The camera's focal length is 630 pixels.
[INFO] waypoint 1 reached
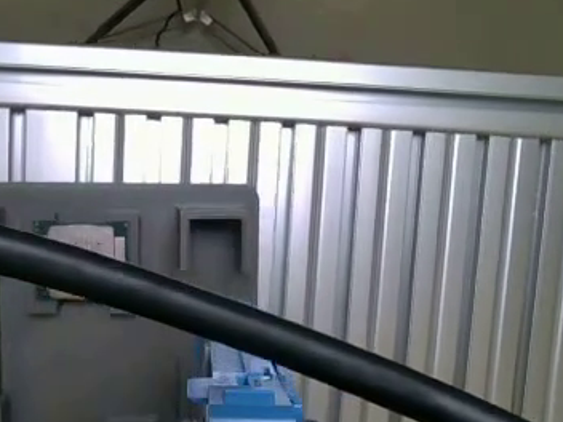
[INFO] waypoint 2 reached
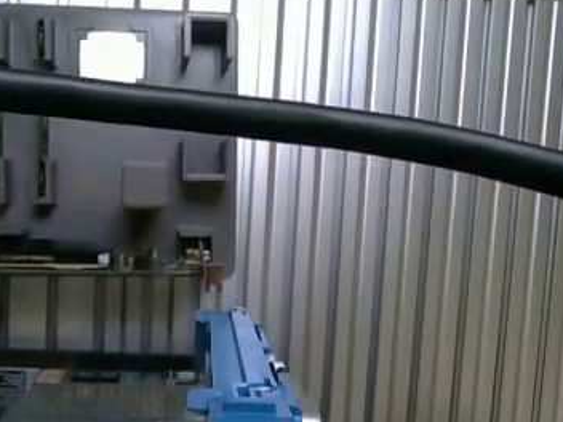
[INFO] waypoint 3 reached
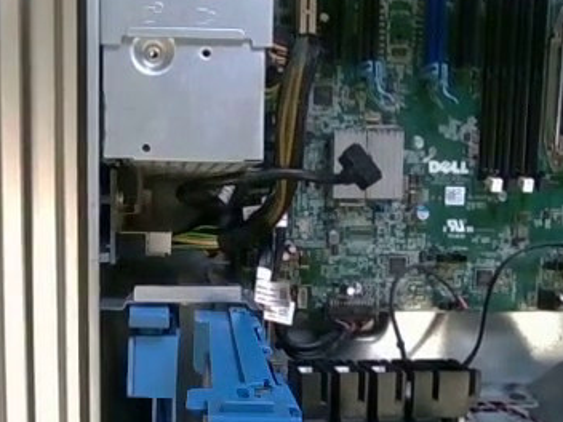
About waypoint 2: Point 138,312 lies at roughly 51.9 centimeters from the camera.
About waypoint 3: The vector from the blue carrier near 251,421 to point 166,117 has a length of 14.9 centimeters.
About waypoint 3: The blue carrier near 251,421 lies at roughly 12.5 centimeters from the camera.
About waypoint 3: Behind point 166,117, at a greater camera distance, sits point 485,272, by 18.7 centimeters.
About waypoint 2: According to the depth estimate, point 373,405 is 56.3 centimeters from the camera.
